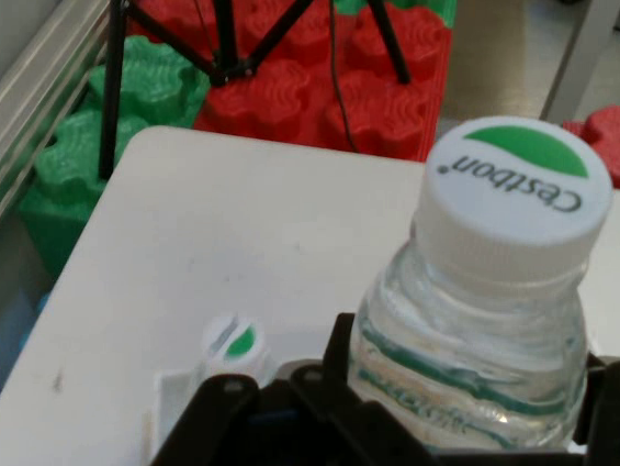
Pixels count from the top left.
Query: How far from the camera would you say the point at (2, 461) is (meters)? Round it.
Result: 0.48
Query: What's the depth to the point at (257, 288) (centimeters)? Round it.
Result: 58
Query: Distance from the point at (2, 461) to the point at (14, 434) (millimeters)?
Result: 20
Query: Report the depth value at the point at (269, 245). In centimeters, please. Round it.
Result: 61
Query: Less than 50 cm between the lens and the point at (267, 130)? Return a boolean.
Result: false
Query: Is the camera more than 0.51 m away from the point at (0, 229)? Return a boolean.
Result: true
